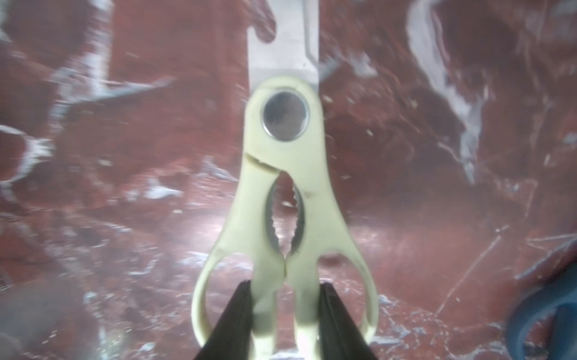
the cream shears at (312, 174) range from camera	7.0 centimetres
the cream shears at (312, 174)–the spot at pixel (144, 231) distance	13.9 centimetres
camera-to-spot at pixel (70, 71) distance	12.3 centimetres
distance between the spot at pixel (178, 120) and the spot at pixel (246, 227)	8.3 centimetres
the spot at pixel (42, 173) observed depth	14.5 centimetres
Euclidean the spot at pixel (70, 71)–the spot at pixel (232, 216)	14.1 centimetres
